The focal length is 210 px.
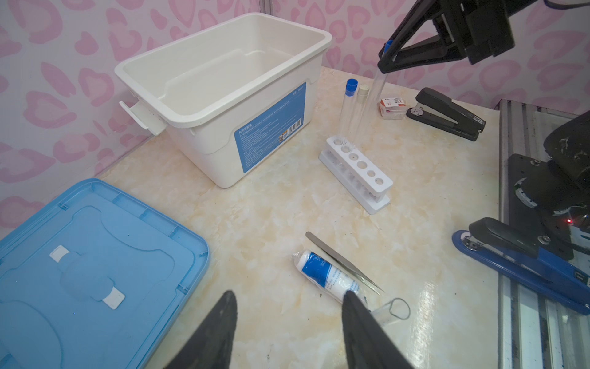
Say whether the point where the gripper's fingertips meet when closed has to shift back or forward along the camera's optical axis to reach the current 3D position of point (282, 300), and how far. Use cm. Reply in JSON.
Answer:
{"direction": "forward", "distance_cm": 19.6}

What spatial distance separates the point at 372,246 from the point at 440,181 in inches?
7.85

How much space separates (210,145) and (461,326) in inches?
16.01

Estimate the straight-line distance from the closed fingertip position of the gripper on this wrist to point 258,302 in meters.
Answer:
0.225

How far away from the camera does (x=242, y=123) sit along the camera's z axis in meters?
0.324

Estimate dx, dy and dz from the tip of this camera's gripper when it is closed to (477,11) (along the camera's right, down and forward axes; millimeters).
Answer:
(149, -176, 66)

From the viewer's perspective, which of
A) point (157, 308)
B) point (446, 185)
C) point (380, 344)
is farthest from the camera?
point (446, 185)

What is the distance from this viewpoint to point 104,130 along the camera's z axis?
0.449 meters

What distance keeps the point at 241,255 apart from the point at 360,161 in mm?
252

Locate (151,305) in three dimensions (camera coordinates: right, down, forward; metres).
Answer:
(-0.188, 0.158, 0.287)

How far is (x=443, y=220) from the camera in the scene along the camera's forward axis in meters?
0.351

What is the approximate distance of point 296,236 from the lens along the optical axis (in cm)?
34.4

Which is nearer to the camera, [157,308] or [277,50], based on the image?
[157,308]

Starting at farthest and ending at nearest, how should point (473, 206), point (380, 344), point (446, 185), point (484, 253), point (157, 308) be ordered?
point (446, 185) > point (473, 206) > point (484, 253) > point (157, 308) > point (380, 344)

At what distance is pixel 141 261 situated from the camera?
0.323 metres

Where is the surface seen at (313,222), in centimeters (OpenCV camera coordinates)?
(4.6, 6.2, 35.6)

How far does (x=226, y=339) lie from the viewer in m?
0.081

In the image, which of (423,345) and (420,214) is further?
(420,214)

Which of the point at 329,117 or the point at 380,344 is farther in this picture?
the point at 329,117

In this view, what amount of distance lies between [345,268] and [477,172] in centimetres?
33.6

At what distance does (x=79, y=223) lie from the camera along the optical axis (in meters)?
0.366

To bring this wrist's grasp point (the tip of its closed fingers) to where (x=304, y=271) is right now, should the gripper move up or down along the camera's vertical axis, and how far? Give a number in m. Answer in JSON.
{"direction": "down", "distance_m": 0.064}

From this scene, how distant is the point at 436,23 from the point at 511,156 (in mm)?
395

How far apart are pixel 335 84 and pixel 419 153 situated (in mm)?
305

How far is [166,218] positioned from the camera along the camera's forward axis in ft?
1.179

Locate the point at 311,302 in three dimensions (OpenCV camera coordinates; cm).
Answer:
(3.4, 15.4, 28.7)

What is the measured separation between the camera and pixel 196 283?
298 millimetres
